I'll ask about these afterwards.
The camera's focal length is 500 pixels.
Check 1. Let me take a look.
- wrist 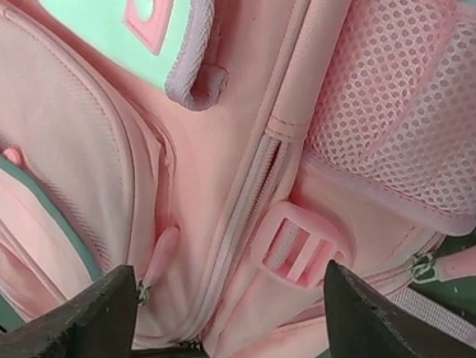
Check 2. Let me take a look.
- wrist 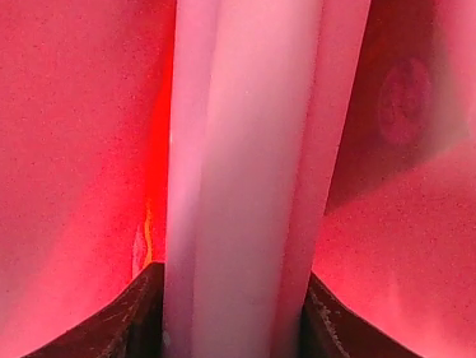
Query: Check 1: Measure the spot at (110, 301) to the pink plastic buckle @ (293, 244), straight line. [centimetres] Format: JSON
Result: {"estimate_cm": 10.0}
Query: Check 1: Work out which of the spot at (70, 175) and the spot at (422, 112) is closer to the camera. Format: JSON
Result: {"estimate": "spot at (422, 112)"}
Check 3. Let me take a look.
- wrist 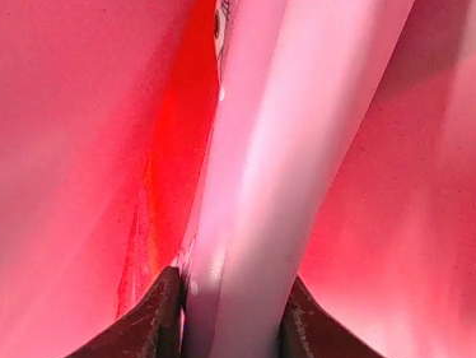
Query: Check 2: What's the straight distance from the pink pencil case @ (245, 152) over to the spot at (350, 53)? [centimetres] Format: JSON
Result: {"estimate_cm": 2.9}
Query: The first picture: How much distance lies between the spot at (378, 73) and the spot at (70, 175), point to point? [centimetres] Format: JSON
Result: {"estimate_cm": 15.6}
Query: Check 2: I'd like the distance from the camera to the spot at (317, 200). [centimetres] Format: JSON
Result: {"estimate_cm": 10.1}
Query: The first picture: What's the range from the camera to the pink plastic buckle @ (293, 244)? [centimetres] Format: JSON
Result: {"estimate_cm": 19.9}
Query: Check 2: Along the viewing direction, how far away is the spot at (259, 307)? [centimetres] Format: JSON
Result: {"estimate_cm": 9.3}
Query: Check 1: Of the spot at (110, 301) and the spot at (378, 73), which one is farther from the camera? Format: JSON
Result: {"estimate": "spot at (378, 73)"}
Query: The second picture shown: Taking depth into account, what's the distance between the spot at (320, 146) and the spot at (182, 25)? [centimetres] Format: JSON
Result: {"estimate_cm": 3.5}
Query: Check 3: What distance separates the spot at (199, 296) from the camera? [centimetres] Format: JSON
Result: {"estimate_cm": 11.0}
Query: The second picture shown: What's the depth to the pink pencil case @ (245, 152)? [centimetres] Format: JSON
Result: {"estimate_cm": 8.7}
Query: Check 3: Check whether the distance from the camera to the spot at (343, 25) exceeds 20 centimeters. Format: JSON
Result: {"estimate": false}
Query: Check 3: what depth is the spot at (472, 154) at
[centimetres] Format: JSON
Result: {"estimate_cm": 12.3}
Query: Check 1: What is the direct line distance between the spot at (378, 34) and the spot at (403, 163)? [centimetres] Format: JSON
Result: {"estimate_cm": 4.5}
